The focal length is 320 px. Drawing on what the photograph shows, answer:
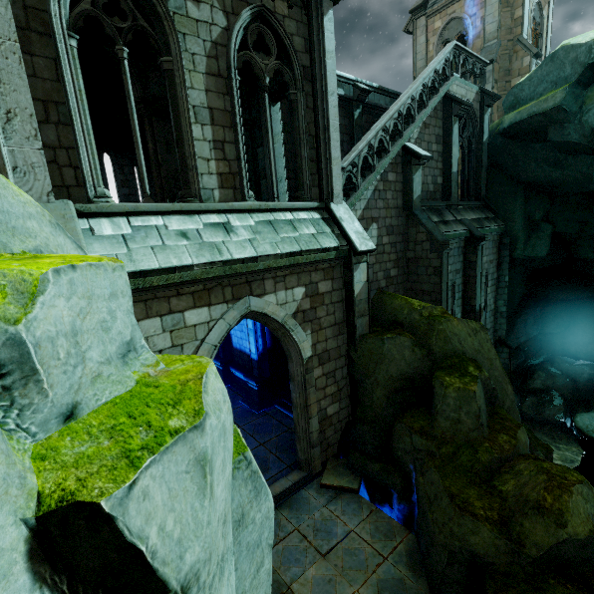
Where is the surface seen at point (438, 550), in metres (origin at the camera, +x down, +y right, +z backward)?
(4.69, 2.60, -5.86)

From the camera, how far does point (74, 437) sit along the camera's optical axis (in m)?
1.95

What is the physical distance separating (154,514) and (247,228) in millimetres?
6119

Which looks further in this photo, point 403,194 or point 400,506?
point 403,194

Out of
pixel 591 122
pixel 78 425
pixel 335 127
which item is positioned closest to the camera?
pixel 78 425

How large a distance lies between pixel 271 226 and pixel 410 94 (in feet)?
29.0

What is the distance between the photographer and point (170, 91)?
6468 millimetres

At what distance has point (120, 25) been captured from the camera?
5.87 m

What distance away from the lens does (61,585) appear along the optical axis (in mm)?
1594

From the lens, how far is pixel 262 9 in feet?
24.5

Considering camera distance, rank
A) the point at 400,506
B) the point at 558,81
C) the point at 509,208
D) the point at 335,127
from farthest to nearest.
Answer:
the point at 509,208, the point at 558,81, the point at 335,127, the point at 400,506

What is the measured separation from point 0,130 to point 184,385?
5132mm

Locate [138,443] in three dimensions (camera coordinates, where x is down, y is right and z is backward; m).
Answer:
(0.95, -1.03, -2.02)

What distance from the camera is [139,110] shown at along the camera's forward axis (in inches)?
344

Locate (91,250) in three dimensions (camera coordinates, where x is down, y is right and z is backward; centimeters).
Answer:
(-77, -343, -524)

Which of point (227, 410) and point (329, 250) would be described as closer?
point (227, 410)

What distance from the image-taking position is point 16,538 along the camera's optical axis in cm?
146

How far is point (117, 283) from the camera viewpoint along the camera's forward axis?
9.00 feet

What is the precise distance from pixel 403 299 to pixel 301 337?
3434 mm

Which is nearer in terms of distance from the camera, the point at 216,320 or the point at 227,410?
the point at 227,410

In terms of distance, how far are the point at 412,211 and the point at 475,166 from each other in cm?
670

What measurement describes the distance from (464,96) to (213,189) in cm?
1392

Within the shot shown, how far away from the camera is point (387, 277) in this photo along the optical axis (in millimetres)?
12759
